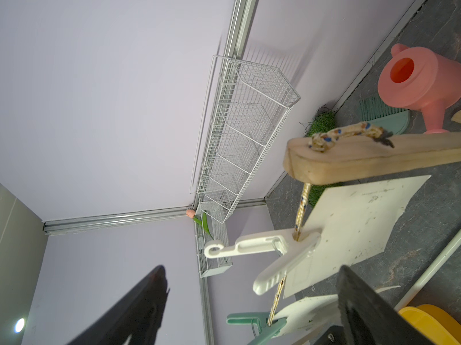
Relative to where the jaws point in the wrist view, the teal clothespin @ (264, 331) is 0.128 m down.
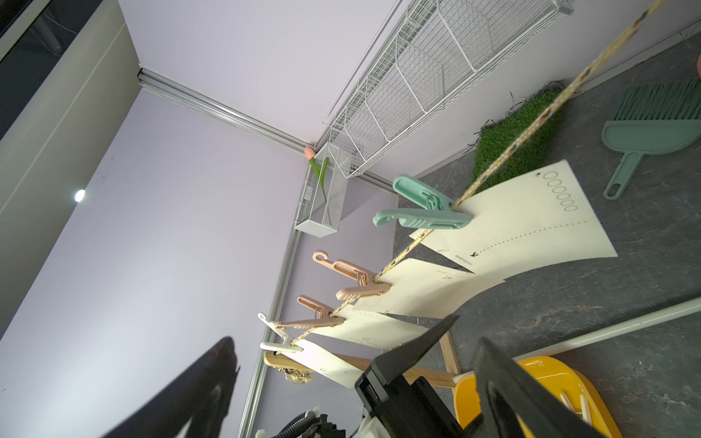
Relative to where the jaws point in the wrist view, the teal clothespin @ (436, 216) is 0.016 m up.
